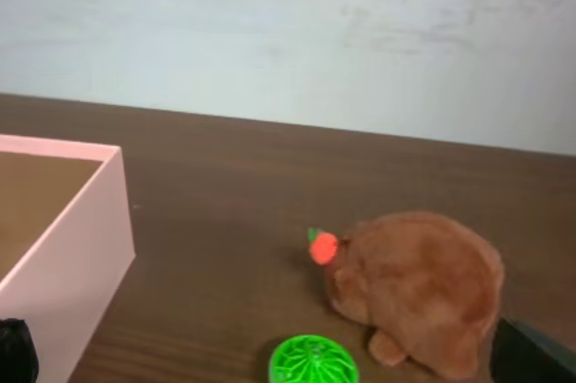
Along where the gripper points, the separation between its tips and the brown plush toy at pixel (414, 269) is 154 mm.
Relative to the gripper, the brown plush toy at pixel (414, 269) is on the right.
